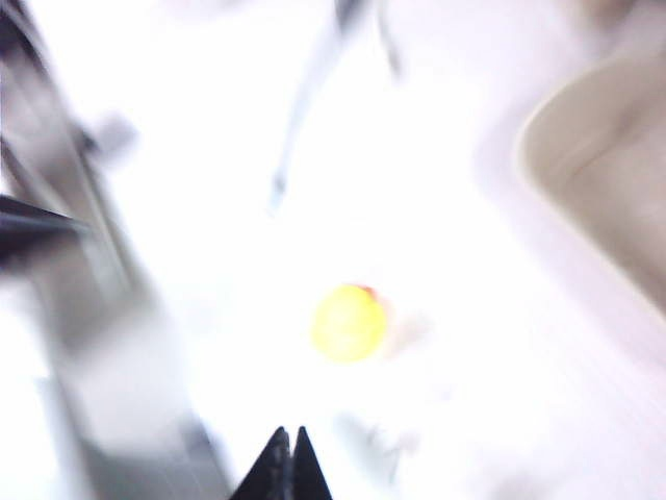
From the hand's current position, the yellow duck is to the right.
The camera depth at the yellow duck is 29.4 centimetres.
